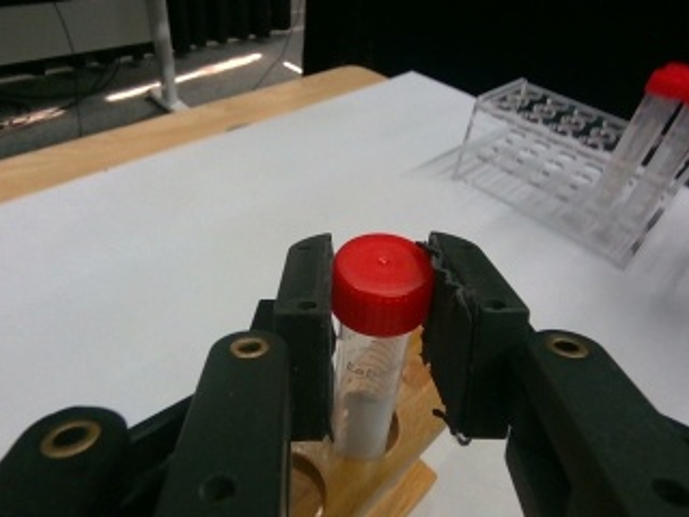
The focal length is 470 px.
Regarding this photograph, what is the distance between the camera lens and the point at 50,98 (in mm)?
1731

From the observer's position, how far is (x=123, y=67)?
199.3cm

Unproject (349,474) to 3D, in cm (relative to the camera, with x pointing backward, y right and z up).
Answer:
(-12.6, 0.1, -5.9)

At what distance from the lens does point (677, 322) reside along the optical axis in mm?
309

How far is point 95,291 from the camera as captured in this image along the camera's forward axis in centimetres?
27.4

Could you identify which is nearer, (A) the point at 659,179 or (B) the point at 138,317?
(B) the point at 138,317

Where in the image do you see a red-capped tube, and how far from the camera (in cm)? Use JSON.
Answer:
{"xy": [377, 324], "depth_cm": 9.1}

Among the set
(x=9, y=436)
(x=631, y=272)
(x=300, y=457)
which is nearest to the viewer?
(x=300, y=457)

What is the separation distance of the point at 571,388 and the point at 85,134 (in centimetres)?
181.4

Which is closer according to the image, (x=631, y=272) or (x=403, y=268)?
(x=403, y=268)

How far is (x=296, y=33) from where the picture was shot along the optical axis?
2.589m

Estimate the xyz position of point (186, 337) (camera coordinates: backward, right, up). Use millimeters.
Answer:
(-257, -88, -43)

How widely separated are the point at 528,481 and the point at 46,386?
0.774 feet

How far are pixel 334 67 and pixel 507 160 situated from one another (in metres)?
1.249

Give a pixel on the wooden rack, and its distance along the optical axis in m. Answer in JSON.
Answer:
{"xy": [364, 485], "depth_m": 0.124}

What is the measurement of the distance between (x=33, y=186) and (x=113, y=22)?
4.698 feet

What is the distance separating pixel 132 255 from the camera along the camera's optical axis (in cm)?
30.0

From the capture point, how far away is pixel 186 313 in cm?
27.0

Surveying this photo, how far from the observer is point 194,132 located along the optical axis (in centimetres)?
46.6
